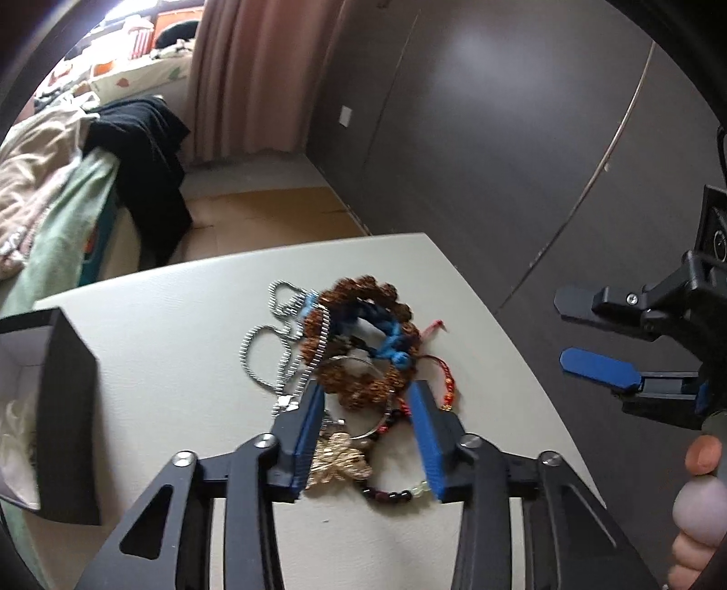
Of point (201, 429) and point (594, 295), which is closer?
point (594, 295)

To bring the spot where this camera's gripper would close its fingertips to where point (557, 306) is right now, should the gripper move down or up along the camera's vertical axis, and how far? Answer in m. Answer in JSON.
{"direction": "up", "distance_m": 0.039}

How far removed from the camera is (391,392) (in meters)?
0.163

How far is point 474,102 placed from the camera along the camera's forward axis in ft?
1.652

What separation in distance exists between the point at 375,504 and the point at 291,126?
157.7cm

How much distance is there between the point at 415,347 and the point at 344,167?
113.6cm

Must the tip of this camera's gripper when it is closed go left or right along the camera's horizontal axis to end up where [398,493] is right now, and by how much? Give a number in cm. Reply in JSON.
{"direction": "right", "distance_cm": 1.9}

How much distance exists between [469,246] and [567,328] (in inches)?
12.46

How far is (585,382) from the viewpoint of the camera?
43.4 cm

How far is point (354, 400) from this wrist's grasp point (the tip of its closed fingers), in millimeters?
26

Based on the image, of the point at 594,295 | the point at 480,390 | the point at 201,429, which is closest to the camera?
the point at 594,295

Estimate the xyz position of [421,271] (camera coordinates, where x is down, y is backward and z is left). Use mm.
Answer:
(-42, -264, -54)

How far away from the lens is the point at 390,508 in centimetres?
13.1

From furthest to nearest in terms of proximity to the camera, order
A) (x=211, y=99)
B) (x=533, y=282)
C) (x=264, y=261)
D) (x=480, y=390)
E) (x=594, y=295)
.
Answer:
(x=211, y=99) > (x=533, y=282) > (x=264, y=261) > (x=480, y=390) > (x=594, y=295)

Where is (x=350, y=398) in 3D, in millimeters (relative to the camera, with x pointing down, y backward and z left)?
(47, -154, 9)

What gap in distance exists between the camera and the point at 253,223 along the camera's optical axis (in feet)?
3.079

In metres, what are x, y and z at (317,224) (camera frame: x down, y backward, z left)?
(-0.349, -1.023, 0.184)

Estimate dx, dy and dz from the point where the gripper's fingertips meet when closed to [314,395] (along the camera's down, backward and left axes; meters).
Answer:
(-0.005, 0.030, 0.019)

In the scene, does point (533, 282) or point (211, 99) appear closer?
point (533, 282)

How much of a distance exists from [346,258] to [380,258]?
3.4 cm

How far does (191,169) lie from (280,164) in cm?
48.7

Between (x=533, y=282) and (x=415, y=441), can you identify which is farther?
(x=533, y=282)

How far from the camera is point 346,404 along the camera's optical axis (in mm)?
156

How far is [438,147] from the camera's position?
2.142 ft

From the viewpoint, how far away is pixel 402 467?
149 mm

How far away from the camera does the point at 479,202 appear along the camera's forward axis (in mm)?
596

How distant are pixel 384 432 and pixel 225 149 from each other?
1507 millimetres
